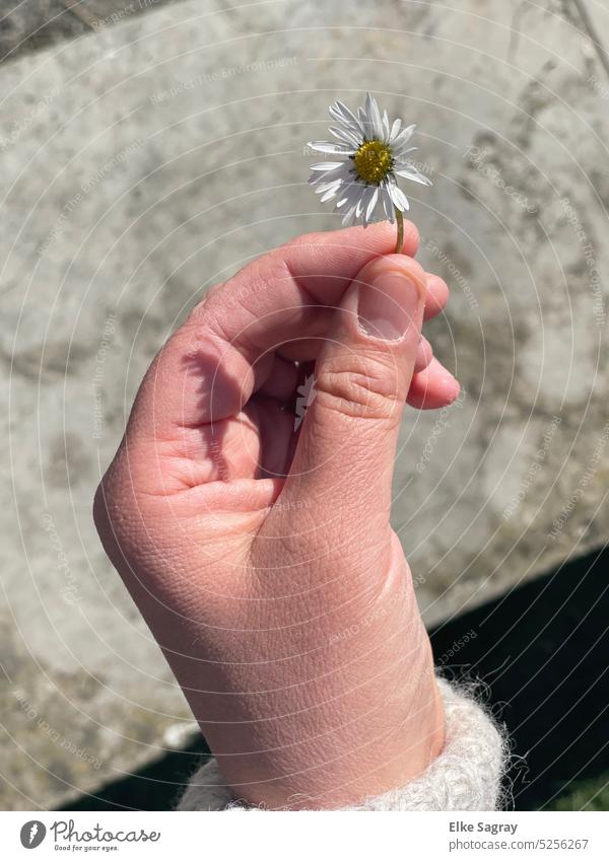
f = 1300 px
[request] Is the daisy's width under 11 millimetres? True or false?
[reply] false
